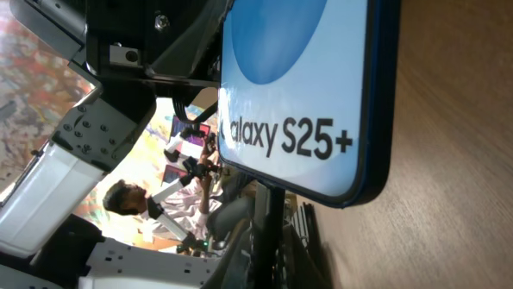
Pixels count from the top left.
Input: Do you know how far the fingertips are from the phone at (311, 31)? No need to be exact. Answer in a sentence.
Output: The separation between the fingertips and the phone at (311, 31) measures 7cm.
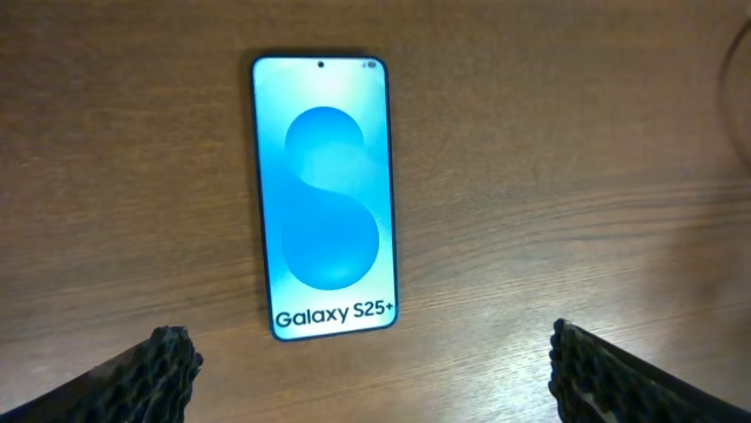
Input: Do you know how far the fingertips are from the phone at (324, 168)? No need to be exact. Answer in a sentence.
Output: The separation between the fingertips and the phone at (324, 168) measures 13cm.
